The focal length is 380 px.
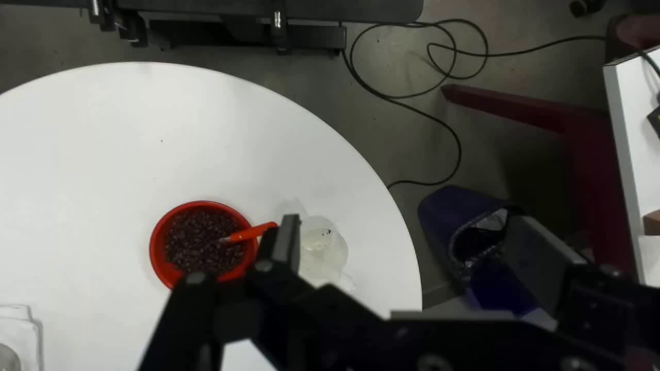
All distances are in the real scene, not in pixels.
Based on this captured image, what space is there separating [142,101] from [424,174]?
1032 millimetres

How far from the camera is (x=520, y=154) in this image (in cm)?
141.0

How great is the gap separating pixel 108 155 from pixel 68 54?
0.86m

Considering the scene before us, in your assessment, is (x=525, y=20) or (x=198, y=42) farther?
(x=525, y=20)

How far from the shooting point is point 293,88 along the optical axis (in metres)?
1.28

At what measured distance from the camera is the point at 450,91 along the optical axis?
1288mm

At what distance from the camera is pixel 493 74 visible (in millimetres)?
1342

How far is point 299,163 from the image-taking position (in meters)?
0.62

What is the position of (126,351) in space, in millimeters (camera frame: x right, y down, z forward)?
(-360, 291, 668)

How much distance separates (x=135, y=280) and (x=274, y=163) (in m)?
0.31

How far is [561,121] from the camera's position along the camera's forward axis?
0.79m

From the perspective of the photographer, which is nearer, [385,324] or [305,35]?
[385,324]

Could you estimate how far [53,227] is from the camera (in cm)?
60.7

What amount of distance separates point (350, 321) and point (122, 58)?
1386 mm

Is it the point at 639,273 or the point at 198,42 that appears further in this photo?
the point at 198,42

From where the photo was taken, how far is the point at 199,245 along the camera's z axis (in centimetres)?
61.3

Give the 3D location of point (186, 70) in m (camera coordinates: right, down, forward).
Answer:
(-0.218, -0.177, 0.577)

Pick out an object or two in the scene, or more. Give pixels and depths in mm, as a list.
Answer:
- table [102, 143]: 586 mm
- cup [327, 249]: 648 mm
- red bowl [160, 248]: 599 mm
